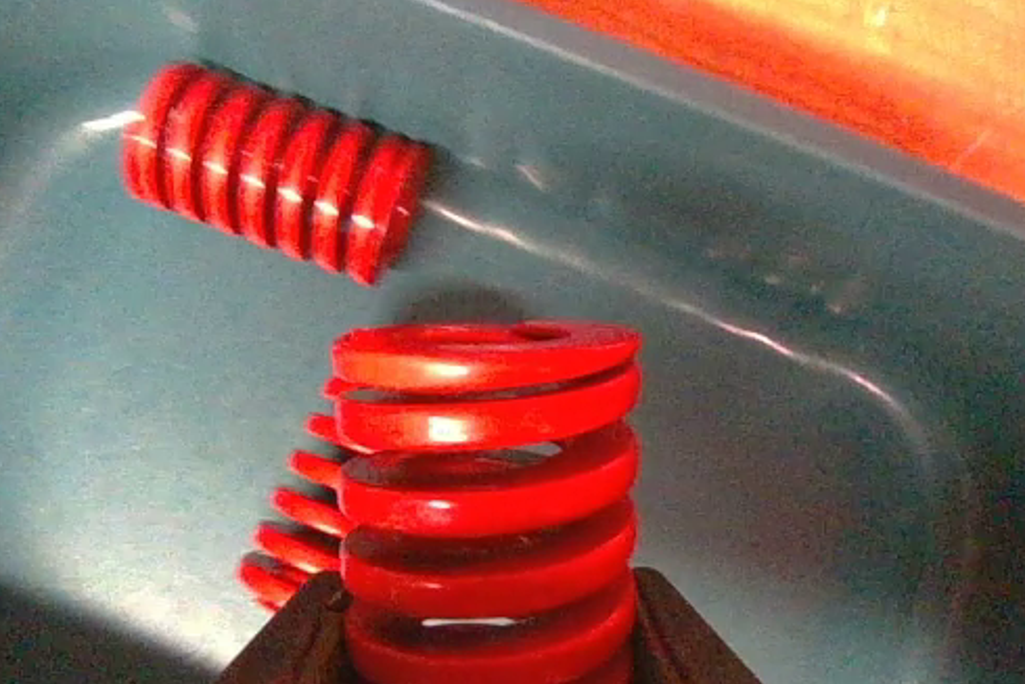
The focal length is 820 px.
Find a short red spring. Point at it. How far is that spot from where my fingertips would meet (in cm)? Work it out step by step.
Where the fingertips would meet: at (492, 608), depth ≈ 9.6 cm
Short red spring: at (256, 164), depth ≈ 14.8 cm
Forward = object depth − fingertip depth = 14.8 − 9.6 = 5.2 cm
Right of the fingertips ≈ -4.3 cm
Down from the fingertips ≈ -6.3 cm
Straight-line distance = √(forward² + right² + down²) = √(5.2² + (-4.3)² + (-6.3)²) = 9.2 cm
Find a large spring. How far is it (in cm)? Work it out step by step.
Location: (488, 542)
Edges: (344, 578), (630, 578)
Apparent size = 630 − 344 = 286 px
Real size ≈ 2.6 cm
Depth = focal length × real size ÷ apparent size = 820 × 2.6 ÷ 286 = 7.5 cm
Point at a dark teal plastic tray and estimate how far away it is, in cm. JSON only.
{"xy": [898, 417], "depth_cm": 17.2}
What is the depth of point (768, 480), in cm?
17.0
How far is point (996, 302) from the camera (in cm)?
13.0
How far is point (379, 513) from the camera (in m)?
0.07
